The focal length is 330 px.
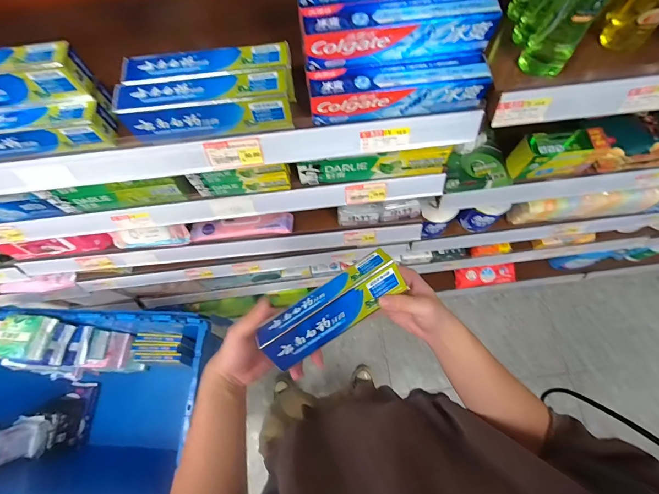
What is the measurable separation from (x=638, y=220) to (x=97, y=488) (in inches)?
73.91

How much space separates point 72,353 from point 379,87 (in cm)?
103.4

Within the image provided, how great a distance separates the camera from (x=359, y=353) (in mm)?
1632

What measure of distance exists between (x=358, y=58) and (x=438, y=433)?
47.6cm

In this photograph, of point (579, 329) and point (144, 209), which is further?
point (579, 329)

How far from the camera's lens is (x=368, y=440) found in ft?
1.37

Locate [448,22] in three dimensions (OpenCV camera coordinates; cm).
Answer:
(12.4, -23.4, 34.6)

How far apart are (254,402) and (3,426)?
0.87m

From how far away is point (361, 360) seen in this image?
1633mm

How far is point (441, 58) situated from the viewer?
15.11 inches

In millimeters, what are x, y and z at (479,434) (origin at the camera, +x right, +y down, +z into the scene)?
(191, 239, 420)

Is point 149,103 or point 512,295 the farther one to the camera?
point 512,295

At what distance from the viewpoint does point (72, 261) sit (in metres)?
0.75

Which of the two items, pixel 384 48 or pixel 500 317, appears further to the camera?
pixel 500 317

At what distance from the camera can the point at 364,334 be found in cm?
161.9

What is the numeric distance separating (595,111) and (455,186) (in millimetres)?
246

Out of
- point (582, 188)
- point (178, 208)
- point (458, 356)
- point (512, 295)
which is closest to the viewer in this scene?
point (458, 356)

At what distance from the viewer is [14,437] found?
89.8cm

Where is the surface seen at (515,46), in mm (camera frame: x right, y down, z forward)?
(237, -256, 424)

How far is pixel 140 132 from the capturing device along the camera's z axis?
391 millimetres

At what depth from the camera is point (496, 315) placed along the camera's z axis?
5.572 feet

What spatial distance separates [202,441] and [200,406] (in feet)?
0.12

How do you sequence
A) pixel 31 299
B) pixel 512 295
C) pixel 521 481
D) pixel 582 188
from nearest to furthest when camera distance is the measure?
pixel 521 481
pixel 582 188
pixel 31 299
pixel 512 295
